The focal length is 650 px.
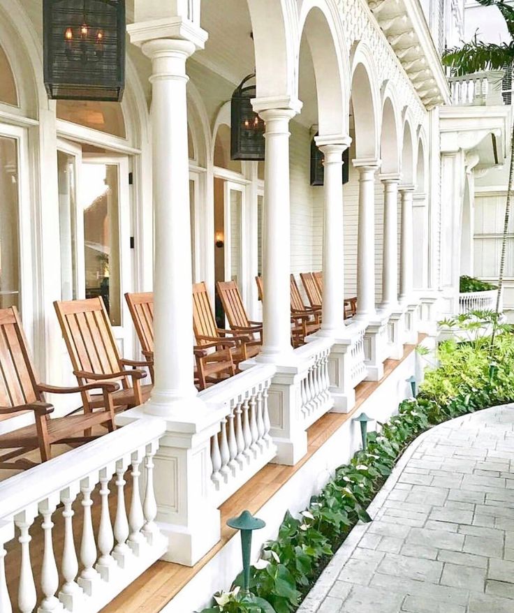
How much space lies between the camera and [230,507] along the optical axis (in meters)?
3.33

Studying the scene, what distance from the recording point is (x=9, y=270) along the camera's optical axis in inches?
174

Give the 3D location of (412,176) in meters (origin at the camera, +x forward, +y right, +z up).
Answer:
(8.90, 2.11, 1.76)

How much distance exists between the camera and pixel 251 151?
604 centimetres

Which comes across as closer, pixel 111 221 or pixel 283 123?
pixel 283 123

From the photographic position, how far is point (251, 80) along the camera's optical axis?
26.4ft

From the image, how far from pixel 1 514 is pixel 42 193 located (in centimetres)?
312

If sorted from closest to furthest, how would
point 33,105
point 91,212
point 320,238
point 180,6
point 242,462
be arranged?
point 180,6 < point 242,462 < point 33,105 < point 91,212 < point 320,238

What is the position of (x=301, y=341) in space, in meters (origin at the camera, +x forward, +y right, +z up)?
(6.99, 0.47, -0.38)

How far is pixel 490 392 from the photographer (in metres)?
8.34

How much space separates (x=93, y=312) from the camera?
4445mm

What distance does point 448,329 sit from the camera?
36.2 ft

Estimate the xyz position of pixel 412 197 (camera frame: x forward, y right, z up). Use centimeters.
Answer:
(971, 230, 161)

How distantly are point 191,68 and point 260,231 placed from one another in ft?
9.13

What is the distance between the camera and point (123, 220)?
568 cm

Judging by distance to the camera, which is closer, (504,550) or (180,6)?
(180,6)

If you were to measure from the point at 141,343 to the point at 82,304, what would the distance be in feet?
2.16

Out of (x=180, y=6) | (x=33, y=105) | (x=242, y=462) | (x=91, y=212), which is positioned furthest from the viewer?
(x=91, y=212)

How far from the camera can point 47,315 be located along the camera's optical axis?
462cm

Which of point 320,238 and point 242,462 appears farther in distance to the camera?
point 320,238

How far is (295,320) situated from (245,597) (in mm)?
4570

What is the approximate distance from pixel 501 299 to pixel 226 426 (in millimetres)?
13590

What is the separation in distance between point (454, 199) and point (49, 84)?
9.42 metres
